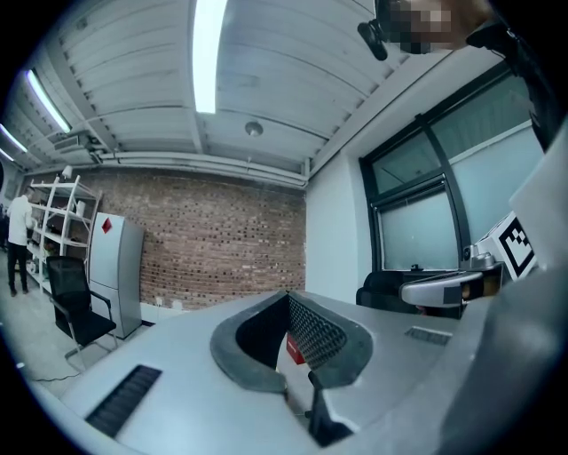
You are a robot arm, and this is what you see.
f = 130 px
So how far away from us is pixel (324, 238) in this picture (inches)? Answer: 70.8
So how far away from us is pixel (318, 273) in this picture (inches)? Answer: 71.8
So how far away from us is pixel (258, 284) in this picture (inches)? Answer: 73.2
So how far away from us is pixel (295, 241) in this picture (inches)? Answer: 87.4
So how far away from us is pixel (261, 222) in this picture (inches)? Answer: 81.4
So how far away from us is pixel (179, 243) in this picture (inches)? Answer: 61.5
